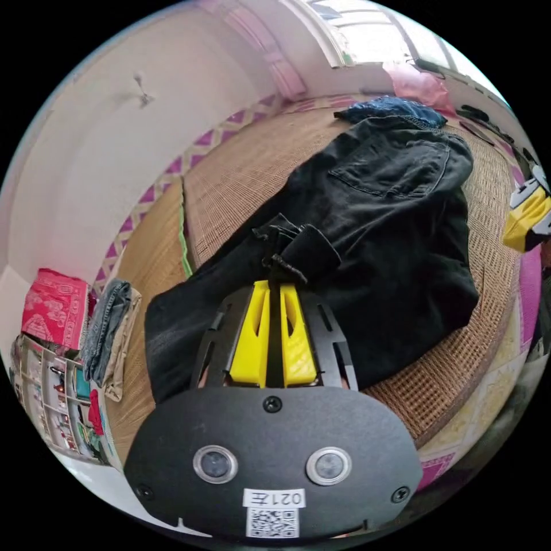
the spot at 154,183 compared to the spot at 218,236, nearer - The spot at 218,236.
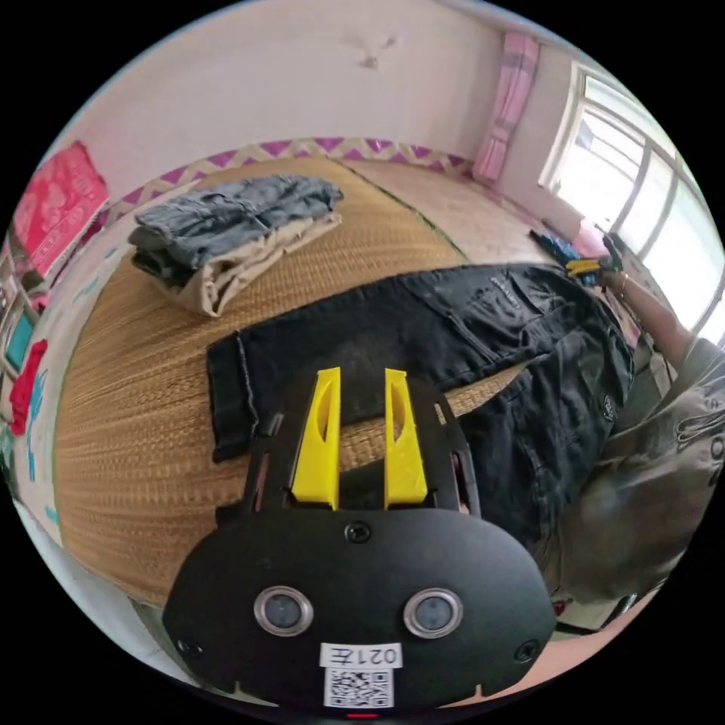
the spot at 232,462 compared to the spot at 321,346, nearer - The spot at 232,462.
